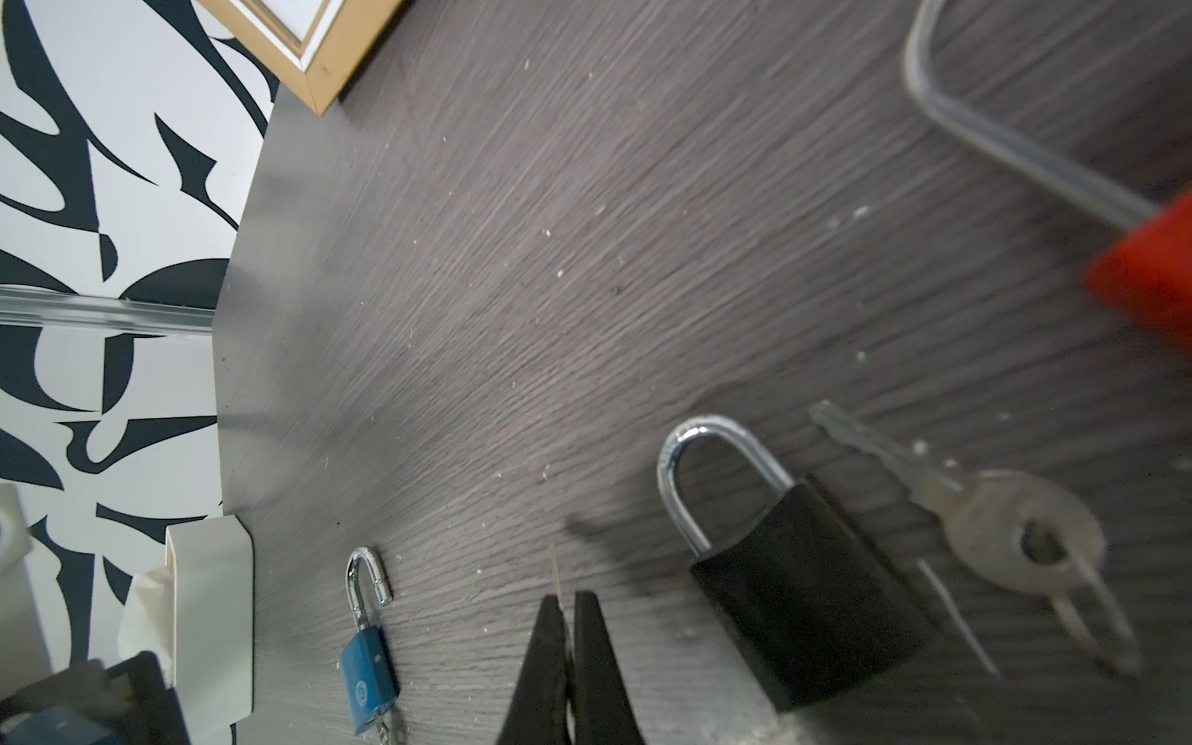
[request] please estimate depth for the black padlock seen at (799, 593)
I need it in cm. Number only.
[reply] 7.3
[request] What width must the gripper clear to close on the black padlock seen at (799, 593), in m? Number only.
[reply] 0.031
